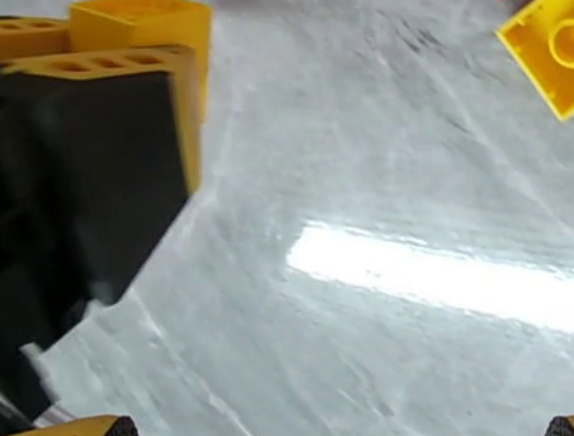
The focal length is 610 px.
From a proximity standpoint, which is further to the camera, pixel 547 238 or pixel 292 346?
pixel 292 346

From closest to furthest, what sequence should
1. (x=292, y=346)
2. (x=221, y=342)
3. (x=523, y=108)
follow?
(x=523, y=108) < (x=292, y=346) < (x=221, y=342)

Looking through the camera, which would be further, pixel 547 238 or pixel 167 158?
pixel 547 238

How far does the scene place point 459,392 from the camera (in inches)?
9.22

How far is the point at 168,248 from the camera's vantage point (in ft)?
0.935

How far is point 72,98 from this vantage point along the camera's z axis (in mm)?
115

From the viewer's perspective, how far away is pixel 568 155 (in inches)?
7.07

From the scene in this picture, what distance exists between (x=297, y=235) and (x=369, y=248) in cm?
3.1

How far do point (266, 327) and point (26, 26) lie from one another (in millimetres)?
168

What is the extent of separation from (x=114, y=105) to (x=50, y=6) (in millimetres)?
183

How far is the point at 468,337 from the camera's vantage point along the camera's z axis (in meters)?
0.223

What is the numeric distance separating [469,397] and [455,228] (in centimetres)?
7.6

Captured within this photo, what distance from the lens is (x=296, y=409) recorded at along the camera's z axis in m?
0.284

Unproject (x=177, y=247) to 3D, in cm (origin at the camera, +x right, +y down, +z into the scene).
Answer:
(-5.1, 1.4, 28.2)

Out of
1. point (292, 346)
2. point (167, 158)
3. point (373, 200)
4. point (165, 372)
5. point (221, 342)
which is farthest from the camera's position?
point (165, 372)

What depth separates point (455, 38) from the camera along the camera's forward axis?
184 millimetres

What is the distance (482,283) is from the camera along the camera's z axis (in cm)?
21.2

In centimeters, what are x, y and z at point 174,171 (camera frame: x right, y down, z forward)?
(-2.8, -1.1, 15.0)

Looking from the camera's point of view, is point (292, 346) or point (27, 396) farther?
point (292, 346)

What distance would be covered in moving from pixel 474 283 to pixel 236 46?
12.6 centimetres

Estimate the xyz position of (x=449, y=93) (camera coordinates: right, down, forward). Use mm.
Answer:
(53, -40, 192)

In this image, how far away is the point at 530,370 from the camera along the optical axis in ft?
0.706
